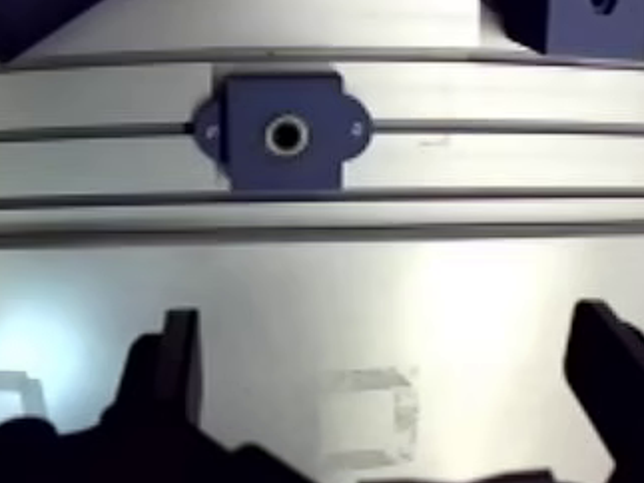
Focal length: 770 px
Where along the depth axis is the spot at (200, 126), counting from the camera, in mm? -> 501 mm
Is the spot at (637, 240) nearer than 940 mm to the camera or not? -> yes
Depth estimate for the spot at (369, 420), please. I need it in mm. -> 605 mm
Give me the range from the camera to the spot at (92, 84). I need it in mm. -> 491 mm
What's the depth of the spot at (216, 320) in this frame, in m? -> 0.557 m
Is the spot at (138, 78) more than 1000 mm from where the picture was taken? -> no
